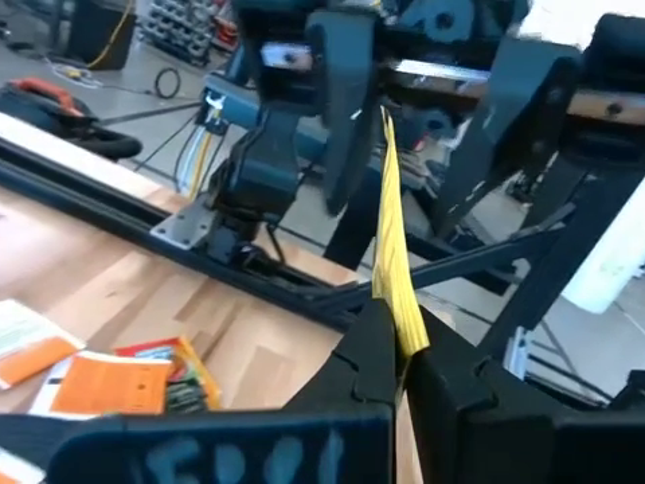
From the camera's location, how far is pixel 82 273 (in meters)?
0.451

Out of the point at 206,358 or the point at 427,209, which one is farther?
the point at 427,209

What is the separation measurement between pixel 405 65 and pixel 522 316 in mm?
412

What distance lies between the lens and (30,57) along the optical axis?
352.3 cm

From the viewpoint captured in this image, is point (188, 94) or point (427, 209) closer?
point (427, 209)

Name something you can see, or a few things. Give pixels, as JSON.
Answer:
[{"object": "yellow tea sachet", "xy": [393, 229]}]

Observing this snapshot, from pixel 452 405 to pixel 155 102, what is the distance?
13.856 ft

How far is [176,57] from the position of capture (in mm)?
4846

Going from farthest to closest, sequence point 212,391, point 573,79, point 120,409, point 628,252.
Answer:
point 628,252 → point 212,391 → point 120,409 → point 573,79

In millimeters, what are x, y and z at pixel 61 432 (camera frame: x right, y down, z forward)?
(-172, 126, 301)

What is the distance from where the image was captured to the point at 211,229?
0.522m

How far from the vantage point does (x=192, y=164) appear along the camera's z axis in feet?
3.419

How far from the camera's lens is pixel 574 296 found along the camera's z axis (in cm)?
351.0

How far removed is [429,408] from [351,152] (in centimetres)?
10.9

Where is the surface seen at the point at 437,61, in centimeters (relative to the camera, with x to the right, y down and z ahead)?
(5.0, -7.8, 18.4)

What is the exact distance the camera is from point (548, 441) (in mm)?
38

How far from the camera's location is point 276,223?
52.2 centimetres

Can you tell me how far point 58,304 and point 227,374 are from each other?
160 mm
